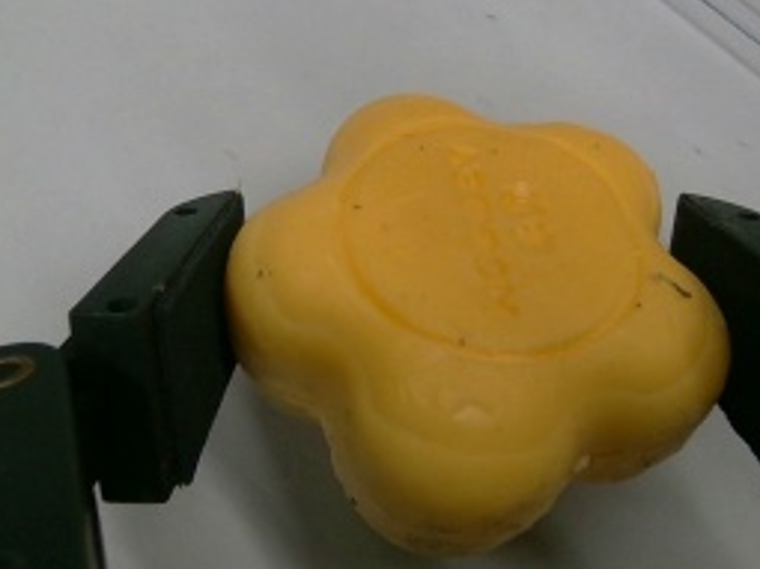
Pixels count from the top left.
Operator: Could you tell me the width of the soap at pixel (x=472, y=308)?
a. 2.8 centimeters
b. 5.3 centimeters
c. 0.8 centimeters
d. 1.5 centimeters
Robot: b
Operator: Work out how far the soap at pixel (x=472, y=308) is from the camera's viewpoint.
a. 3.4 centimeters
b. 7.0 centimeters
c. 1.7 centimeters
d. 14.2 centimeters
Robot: b
